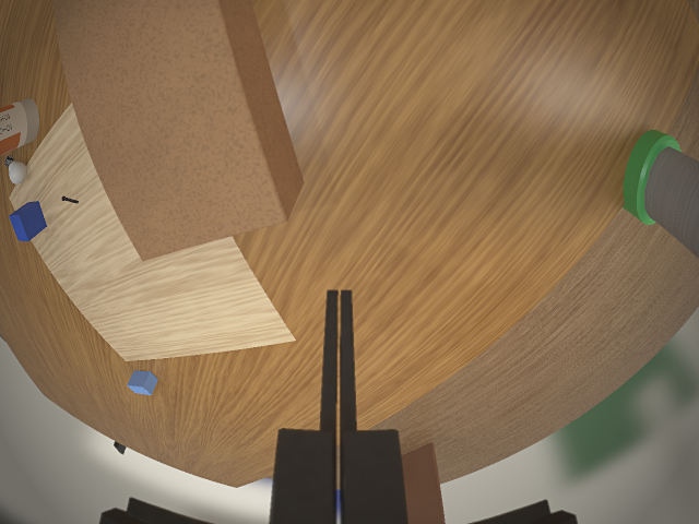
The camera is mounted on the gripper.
[request] How far apart are the box near (x=179, y=117) and the cube near (x=34, y=222) in real space, point to point?
[reply] Approximately 10.2 inches.
[request] What's the distance from my viewpoint to the block near (x=142, y=382)?
[reply] Approximately 11.5 inches.
[request] From the point at (x=201, y=357), how far is the block near (x=142, y=382)?
[reply] Approximately 5.1 inches.
[request] The point at (x=397, y=92) to the point at (x=256, y=368), how far?
[reply] Approximately 11.4 inches.
[request] distance camera the cube near (x=34, y=222)
[reply] Approximately 6.2 inches.
[request] Checking: how far is the box near (x=179, y=117) from my camera right now?
[reply] Approximately 3.7 inches.
[request] what's the real distance the point at (x=142, y=56) to the point at (x=451, y=98)
[reply] Approximately 6.4 inches.
